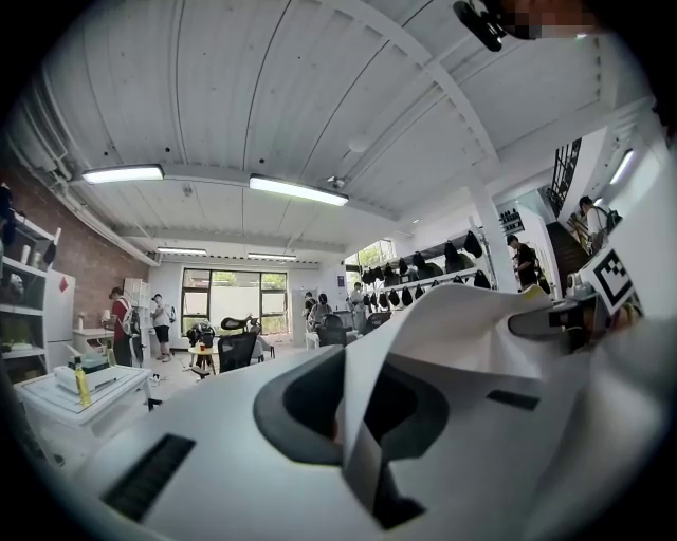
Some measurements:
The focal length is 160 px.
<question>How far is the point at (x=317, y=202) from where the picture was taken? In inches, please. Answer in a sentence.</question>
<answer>The camera is separated from the point at (x=317, y=202) by 96.1 in.</answer>
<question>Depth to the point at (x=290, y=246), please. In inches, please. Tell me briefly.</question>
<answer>The point at (x=290, y=246) is at a depth of 144.2 in.</answer>
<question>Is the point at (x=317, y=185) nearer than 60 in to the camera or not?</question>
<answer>no</answer>
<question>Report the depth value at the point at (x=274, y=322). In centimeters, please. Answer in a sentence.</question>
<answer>From the viewpoint of this photo, the point at (x=274, y=322) is 426.8 cm away.</answer>
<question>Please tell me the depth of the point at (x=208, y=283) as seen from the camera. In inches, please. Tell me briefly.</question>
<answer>The point at (x=208, y=283) sits 146.4 in from the camera.</answer>
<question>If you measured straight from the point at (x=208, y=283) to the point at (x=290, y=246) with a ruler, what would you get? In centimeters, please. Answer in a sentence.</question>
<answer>The segment joining the point at (x=208, y=283) and the point at (x=290, y=246) has a length of 267.8 cm.</answer>
